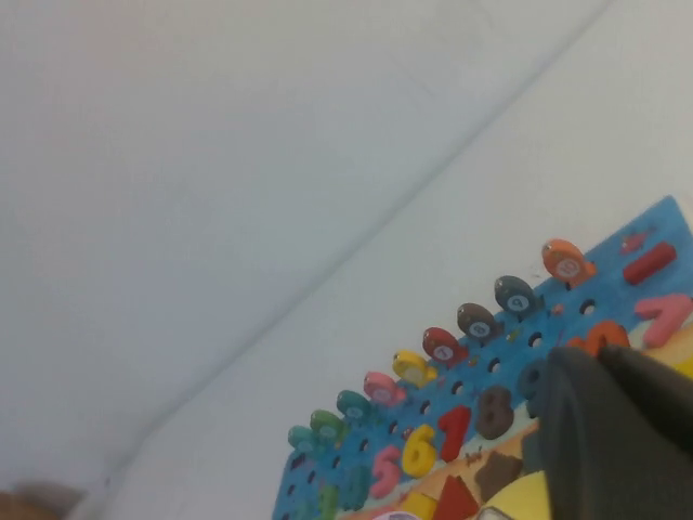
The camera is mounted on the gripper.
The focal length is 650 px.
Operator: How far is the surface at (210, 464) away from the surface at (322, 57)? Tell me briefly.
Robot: The distance is about 531 millimeters.
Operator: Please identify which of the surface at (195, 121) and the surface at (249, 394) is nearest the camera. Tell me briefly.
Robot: That's the surface at (195, 121).
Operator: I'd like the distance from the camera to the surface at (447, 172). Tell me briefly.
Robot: The camera is 768 millimeters from the surface at (447, 172).
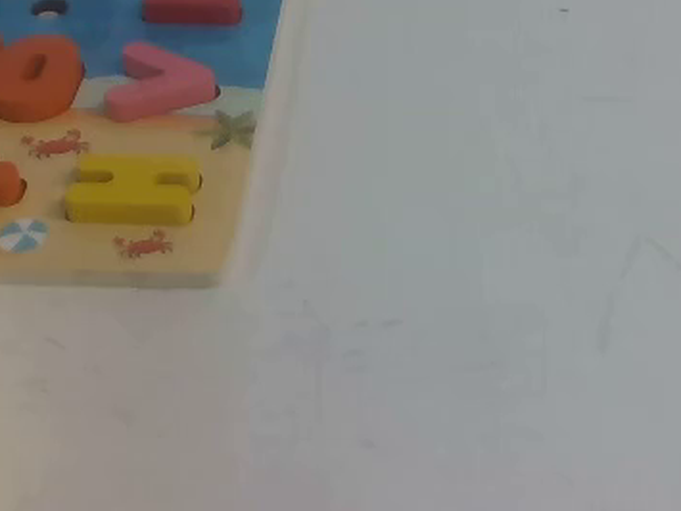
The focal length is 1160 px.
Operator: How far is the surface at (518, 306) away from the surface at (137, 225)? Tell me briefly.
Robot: The distance is about 105 millimeters.
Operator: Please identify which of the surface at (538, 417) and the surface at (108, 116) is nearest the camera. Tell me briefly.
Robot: That's the surface at (538, 417).
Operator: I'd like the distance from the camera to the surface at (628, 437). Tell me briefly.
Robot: The camera is 264 millimeters from the surface at (628, 437).
